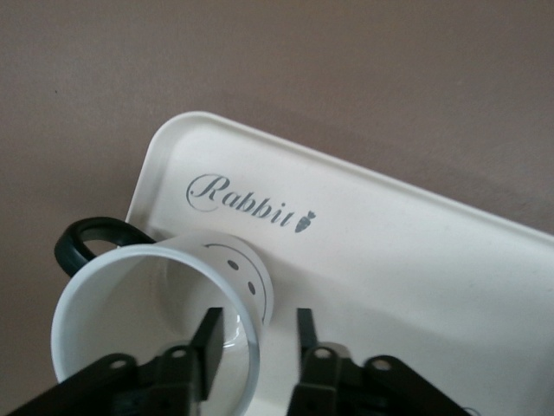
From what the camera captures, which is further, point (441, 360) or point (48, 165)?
point (48, 165)

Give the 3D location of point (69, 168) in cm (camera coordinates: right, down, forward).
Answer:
(-15.0, -3.1, 23.8)

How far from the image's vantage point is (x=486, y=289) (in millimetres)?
208

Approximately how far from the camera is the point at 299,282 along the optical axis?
0.724 feet

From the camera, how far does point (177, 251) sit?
141 mm

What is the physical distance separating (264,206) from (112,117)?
4.88 inches

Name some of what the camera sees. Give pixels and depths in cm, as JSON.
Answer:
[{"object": "tray", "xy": [416, 251], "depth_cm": 21.1}, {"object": "cup", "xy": [155, 294], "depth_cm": 22.8}]

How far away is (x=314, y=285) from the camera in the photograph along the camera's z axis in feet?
0.721

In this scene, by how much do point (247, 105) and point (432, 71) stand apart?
0.117 meters

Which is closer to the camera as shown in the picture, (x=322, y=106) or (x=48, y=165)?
(x=322, y=106)

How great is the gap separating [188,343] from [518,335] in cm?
20.2

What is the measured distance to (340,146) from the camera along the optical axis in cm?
21.5

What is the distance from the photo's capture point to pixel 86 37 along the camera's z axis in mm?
230

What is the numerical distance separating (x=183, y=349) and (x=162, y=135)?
146 mm

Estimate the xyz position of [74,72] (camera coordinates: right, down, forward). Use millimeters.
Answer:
(-144, -98, 233)

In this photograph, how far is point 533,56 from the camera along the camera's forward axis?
198mm

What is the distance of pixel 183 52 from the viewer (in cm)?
22.3
